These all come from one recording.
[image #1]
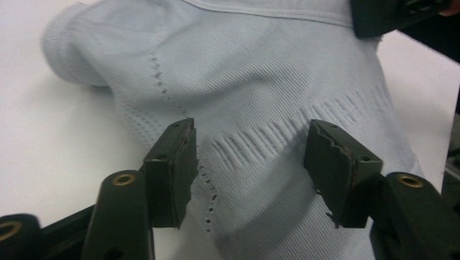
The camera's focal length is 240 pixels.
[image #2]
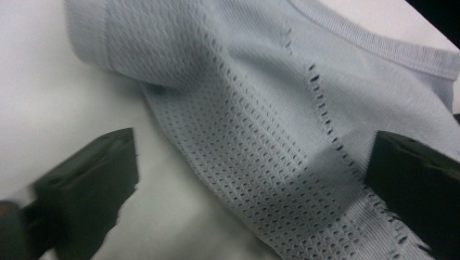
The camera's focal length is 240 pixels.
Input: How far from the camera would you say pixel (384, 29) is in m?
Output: 0.246 m
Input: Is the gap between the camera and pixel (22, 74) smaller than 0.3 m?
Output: Yes
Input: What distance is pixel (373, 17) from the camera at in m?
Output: 0.249 m
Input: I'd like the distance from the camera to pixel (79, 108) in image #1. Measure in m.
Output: 0.184 m
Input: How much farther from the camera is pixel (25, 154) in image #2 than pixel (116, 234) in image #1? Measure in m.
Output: 0.049 m
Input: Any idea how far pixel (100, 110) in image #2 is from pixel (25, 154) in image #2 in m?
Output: 0.034 m
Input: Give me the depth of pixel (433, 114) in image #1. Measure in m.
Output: 0.251 m
